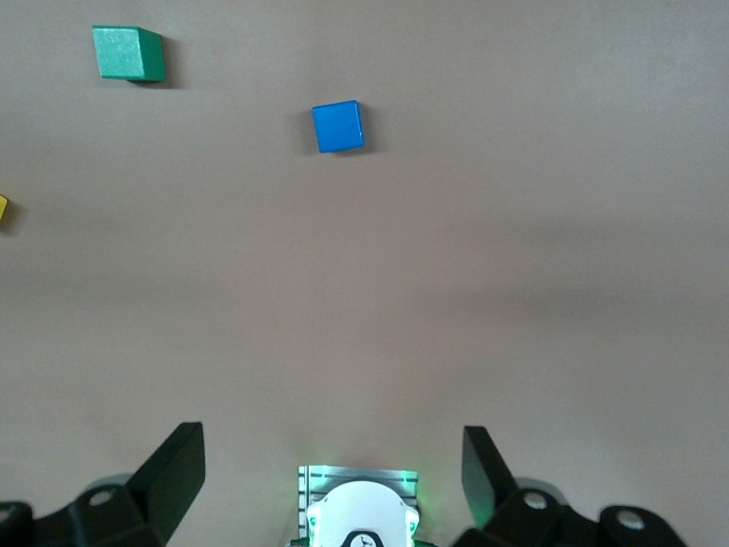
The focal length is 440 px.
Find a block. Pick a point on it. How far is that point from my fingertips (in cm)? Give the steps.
Where the fingertips would meet: at (338, 435), depth ≈ 16.4 cm
Block: at (128, 50), depth ≈ 45.7 cm
Forward = object depth - fingertip depth = 45.7 - 16.4 = 29.3 cm
Right of the fingertips ≈ -24.0 cm
Down from the fingertips ≈ -29.5 cm
Distance = √(forward² + right² + down²) = √(29.3² + (-24.0)² + (-29.5)²) = 48.0 cm
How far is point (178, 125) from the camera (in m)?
0.53
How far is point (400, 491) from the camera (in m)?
0.73
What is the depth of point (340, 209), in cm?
56.5
